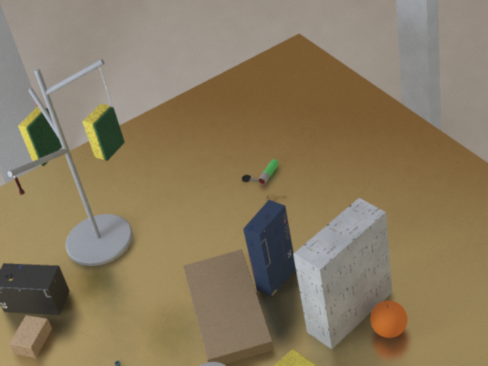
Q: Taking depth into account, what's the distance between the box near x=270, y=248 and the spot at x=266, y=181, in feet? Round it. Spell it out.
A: One foot.
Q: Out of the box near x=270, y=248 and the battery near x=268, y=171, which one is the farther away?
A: The battery.
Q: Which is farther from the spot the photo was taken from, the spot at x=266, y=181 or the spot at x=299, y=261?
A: The spot at x=266, y=181.
